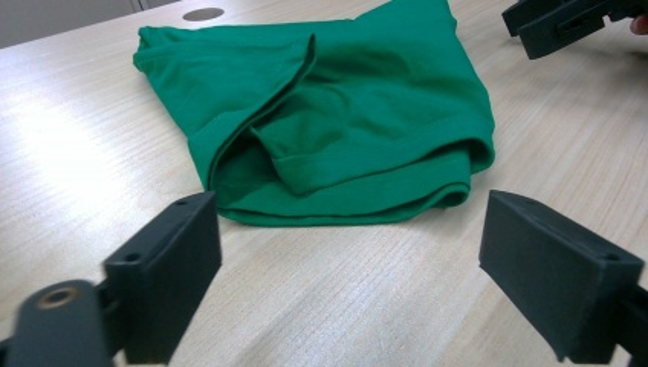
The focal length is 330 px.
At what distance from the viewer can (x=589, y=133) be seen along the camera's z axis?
0.198 meters

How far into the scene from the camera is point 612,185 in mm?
167

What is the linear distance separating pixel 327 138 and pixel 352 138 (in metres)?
0.017

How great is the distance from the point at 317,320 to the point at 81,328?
86 millimetres

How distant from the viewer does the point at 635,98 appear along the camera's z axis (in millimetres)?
223

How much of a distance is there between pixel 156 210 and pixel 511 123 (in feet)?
0.702

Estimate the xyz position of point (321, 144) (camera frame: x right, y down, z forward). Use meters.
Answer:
(-0.001, -0.021, 0.178)

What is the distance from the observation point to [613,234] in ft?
0.476

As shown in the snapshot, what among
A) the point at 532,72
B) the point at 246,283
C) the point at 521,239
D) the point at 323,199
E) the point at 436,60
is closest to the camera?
the point at 521,239

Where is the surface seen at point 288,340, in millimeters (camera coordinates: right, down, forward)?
(-13, 56, 119)

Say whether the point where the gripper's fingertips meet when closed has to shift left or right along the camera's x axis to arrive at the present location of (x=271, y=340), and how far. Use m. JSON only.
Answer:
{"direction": "left", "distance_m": 0.029}

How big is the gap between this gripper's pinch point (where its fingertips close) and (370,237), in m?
0.042

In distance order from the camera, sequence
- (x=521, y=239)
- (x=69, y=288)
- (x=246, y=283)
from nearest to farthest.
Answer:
1. (x=69, y=288)
2. (x=521, y=239)
3. (x=246, y=283)

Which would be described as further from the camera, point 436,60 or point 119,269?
point 436,60

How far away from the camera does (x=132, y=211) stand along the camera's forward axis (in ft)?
0.551

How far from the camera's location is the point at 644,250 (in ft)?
0.457

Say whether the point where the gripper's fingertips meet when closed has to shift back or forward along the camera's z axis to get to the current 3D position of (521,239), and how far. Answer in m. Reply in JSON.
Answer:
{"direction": "back", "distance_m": 0.033}

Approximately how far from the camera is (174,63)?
0.707 ft

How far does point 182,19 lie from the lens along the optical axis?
15.39 inches

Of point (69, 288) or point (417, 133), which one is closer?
point (69, 288)

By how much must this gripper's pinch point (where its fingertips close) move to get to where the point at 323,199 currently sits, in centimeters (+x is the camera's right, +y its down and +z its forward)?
(-1.0, 0.0, 5.0)

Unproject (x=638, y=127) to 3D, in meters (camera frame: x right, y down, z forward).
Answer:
(0.191, -0.034, 0.200)

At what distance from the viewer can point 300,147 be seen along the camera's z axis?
0.539 feet

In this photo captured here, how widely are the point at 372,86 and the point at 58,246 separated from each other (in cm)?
18.8

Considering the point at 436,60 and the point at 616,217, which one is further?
the point at 436,60

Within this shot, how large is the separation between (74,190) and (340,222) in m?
0.149

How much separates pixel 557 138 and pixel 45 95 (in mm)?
373
